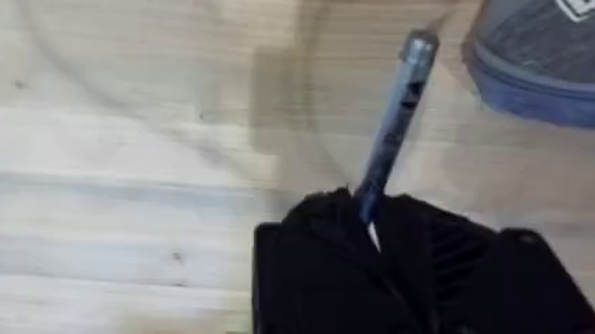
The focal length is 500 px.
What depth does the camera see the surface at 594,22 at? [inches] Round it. It's roughly 10 inches from the lens.
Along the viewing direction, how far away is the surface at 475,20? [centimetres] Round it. I'd estimate 32 centimetres.
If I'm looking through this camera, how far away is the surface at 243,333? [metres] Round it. The camera is 0.41 metres from the surface at 243,333.
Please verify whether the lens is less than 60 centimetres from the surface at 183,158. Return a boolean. True
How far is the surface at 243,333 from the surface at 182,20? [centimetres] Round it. It's about 25 centimetres.
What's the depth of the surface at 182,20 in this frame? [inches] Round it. Estimated at 12 inches.
